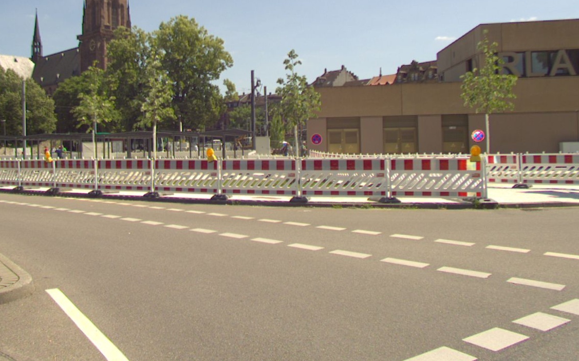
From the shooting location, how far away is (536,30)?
2846cm

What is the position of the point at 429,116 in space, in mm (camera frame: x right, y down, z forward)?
(7366, -3429, 28903)

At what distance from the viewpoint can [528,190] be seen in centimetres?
1662

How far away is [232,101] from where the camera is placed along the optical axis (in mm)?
75852

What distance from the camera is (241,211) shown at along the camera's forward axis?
38.3 feet

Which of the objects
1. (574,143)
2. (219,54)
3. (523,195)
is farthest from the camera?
(219,54)

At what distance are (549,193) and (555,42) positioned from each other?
1613 centimetres

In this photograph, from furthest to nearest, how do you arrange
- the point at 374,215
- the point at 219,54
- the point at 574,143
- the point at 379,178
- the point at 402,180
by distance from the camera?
the point at 219,54 → the point at 574,143 → the point at 379,178 → the point at 402,180 → the point at 374,215

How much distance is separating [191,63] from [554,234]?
72.9 metres

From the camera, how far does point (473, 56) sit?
29.9 meters

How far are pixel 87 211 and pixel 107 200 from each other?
2852mm

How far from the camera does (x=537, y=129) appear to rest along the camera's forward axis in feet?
94.5

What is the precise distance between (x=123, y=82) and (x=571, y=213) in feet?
232

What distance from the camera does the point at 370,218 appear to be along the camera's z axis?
10.5 m

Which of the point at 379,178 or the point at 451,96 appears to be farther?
the point at 451,96

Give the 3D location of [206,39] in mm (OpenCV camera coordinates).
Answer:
(-12413, -20602, 74965)

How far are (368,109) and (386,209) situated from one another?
16.8 m

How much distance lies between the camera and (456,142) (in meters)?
29.3

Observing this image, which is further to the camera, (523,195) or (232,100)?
(232,100)

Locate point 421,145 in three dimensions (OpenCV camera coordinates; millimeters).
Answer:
(6934, -1894, 29020)

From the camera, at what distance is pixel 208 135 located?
100.0 ft

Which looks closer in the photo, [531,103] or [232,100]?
[531,103]

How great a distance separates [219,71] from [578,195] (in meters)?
62.5
